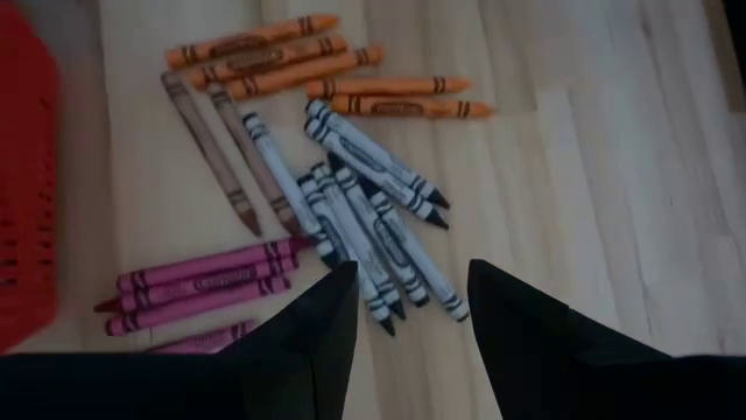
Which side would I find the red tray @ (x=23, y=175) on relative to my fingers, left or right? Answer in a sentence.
Aligning the TCP with the red tray @ (x=23, y=175) requires a shift to the left.
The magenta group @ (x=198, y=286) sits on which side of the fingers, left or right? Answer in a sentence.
With respect to the fingers, the magenta group @ (x=198, y=286) is located on the left.
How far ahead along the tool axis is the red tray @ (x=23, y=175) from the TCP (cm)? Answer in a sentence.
In the gripper's forward direction, the gap from the tips to the red tray @ (x=23, y=175) measures 4.4 cm.
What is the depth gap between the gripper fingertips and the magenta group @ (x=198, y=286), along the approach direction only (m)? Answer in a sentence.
Ignoring sideways offset, the magenta group @ (x=198, y=286) is ahead of the fingertips along the tool axis by 0.055 m.
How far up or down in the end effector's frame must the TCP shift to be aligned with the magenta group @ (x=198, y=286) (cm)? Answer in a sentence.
The up/down offset of the magenta group @ (x=198, y=286) from the tool axis, in the gripper's own frame, is 3.8 cm down.
